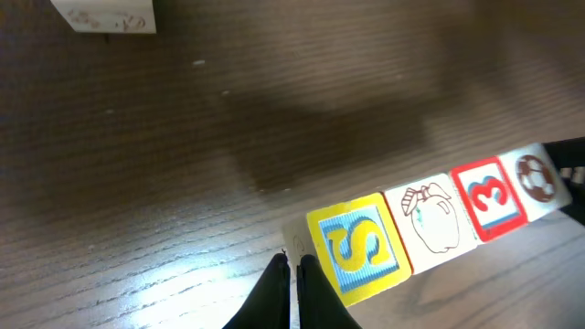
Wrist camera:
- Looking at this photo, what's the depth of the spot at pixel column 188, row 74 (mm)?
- 138 millimeters
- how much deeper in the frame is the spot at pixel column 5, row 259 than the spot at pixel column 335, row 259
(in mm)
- 25 millimeters
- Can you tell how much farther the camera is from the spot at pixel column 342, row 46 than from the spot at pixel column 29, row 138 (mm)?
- 52 millimeters
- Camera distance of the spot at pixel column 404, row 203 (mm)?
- 102 millimeters
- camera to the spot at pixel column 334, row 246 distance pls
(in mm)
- 92 millimeters
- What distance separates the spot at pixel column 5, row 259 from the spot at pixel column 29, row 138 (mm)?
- 48 millimeters
